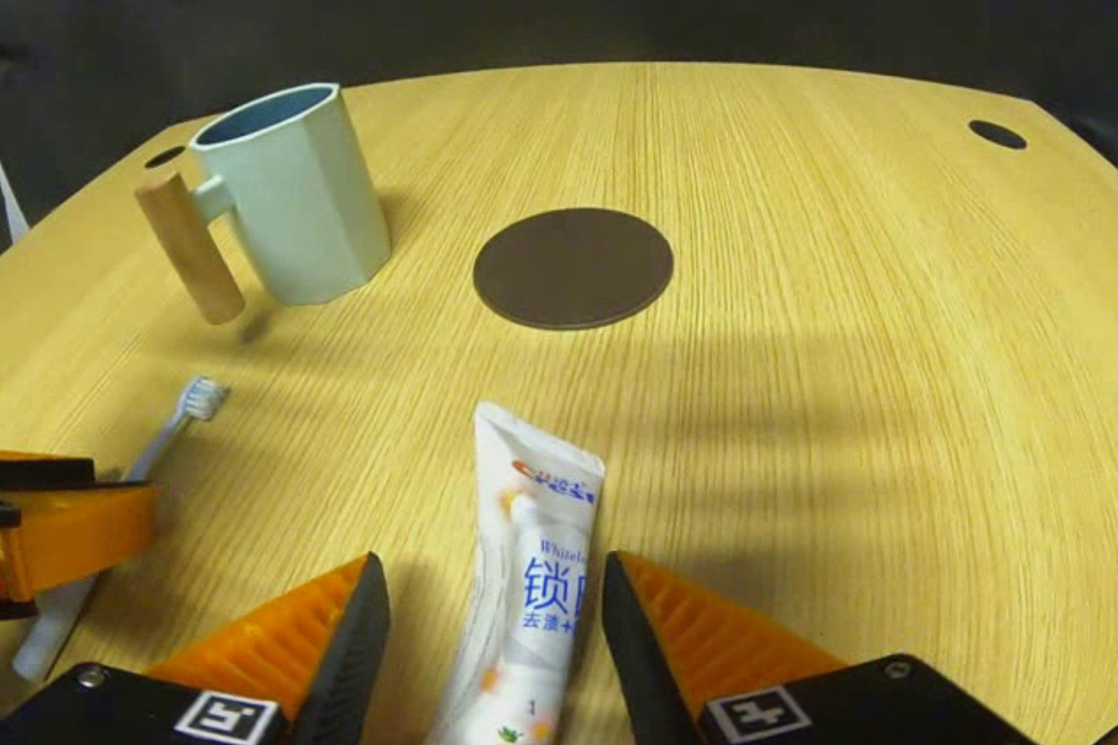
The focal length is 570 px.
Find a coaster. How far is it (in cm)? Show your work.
Location: (571, 269)
Endpoints: (474, 269), (672, 269)
Size in pixels = 672 − 474 = 198 px
Physical size ≈ 9.2 cm
Depth = focal length × physical size ÷ size in pixels = 570 × 9.2 ÷ 198 = 26.5 cm
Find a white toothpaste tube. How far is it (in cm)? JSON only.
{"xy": [507, 634], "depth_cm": 11.5}
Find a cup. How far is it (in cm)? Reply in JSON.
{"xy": [279, 149], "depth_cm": 21.1}
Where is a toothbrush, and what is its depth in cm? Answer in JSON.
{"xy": [60, 599], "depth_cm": 14.9}
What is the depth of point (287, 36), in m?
0.518
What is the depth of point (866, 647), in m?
0.106
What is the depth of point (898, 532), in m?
0.130
